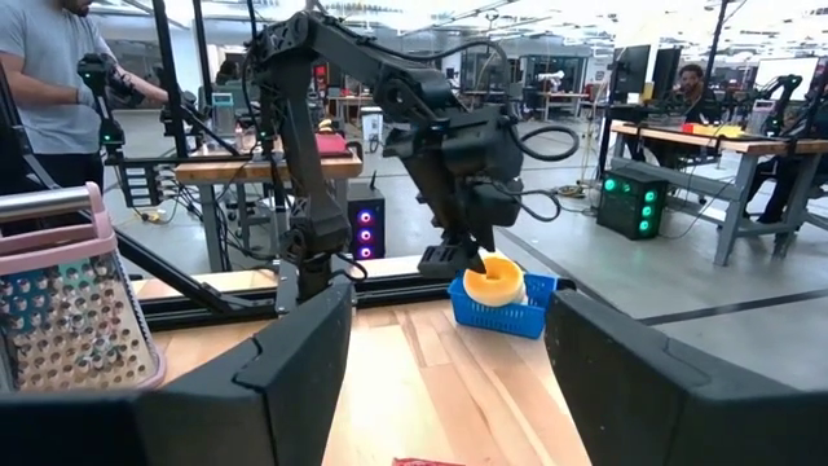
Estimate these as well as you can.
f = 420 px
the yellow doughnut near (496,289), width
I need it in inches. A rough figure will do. 3 inches
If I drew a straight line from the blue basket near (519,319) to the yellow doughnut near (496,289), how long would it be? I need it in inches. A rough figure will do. 2 inches
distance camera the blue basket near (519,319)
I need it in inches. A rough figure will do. 24 inches
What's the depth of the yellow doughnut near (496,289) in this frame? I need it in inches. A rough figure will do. 24 inches
